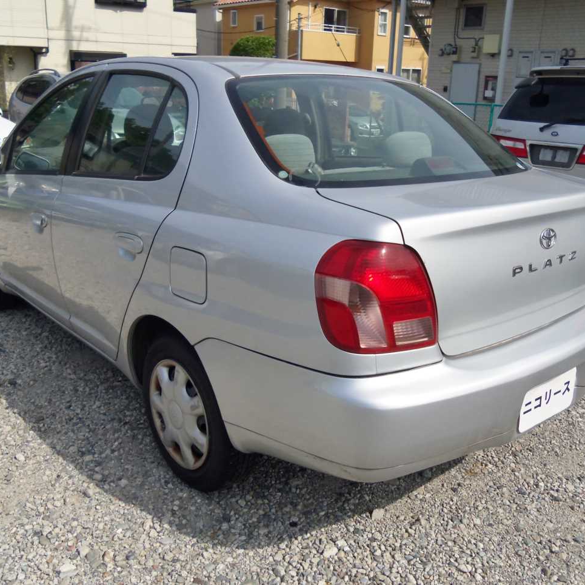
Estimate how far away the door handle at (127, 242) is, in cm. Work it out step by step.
Edges: (114, 236), (143, 249)
Real size ≈ 11.2 cm
Apparent size = √((143 - 114)² + (249 - 236)²) = 32 px
Focal length ≈ 630 px
Distance from the camera = focal length · real size / apparent size = 630 · 11.2 / 32 = 220.5 cm
